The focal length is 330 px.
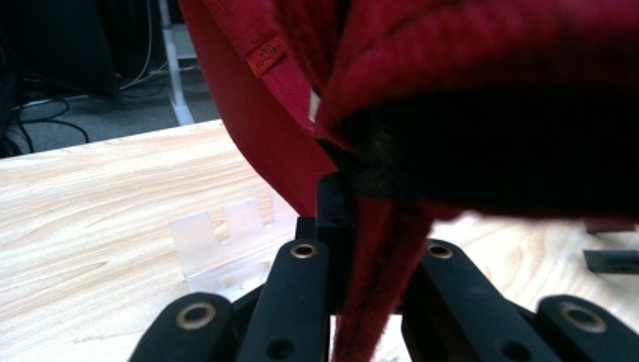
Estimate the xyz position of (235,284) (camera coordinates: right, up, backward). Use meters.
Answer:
(-0.104, -0.128, -0.405)

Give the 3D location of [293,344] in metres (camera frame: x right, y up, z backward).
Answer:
(-0.004, -0.025, -0.051)

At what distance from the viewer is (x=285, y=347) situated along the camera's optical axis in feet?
0.168

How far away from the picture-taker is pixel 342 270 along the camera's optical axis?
0.081 m

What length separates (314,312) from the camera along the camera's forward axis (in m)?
0.057

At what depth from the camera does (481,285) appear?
0.064 metres

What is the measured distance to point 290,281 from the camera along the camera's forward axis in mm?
64

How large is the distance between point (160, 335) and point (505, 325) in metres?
0.057

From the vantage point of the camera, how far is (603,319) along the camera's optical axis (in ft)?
0.185

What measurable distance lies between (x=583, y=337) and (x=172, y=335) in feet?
0.219

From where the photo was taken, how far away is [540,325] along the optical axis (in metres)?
0.058

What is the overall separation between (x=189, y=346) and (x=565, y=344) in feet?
0.199

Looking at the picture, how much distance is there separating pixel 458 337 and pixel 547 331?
0.055 ft

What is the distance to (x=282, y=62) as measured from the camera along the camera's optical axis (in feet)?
0.474

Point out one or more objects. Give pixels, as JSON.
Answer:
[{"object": "small orange label", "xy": [269, 53]}, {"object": "clear plastic rack", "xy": [219, 233]}]
